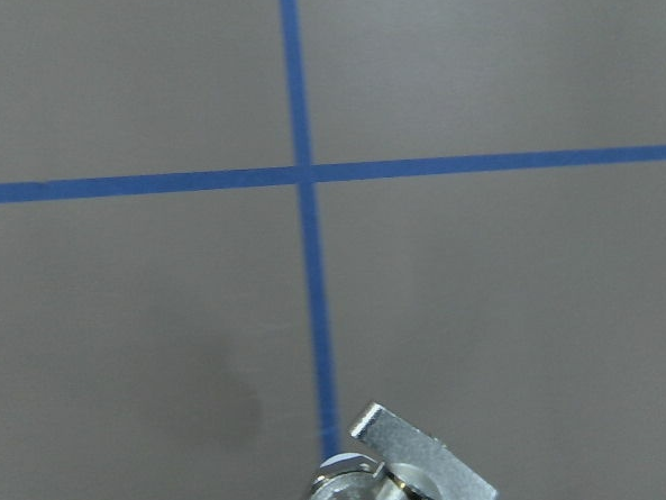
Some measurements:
Input: I'd like to know the distance between the surface at (470,191) and the surface at (64,220). Report lengths in millimeters.
Output: around 221 millimetres
Input: Which of the surface at (559,234) and the surface at (64,220) is at the greater distance from the camera?
Output: the surface at (559,234)
Input: From this vantage point, how far off is the surface at (603,375)? Report lengths in millimeters.
Output: around 306 millimetres
Input: Range to the surface at (399,62)? Report lengths in millimeters.
Output: around 312 millimetres
Input: Depth estimate for the surface at (651,416), please. Report lengths in millimeters.
Output: around 309 millimetres
Input: Tell me the distance between the surface at (399,62) and the surface at (603,375). Report lengths in millimeters.
Output: around 221 millimetres
Input: how far is the surface at (559,234) from the surface at (651,416) in real life
Report lengths in millimeters.
Output: around 121 millimetres
Input: What distance is the surface at (28,46) from the camera at? Report lengths in millimeters.
Output: around 273 millimetres
